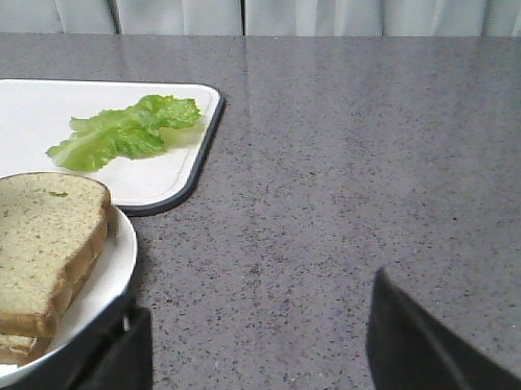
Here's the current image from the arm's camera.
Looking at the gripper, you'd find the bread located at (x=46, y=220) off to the left in this shot.
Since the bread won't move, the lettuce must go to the left in the image to meet it.
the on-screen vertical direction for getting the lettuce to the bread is down
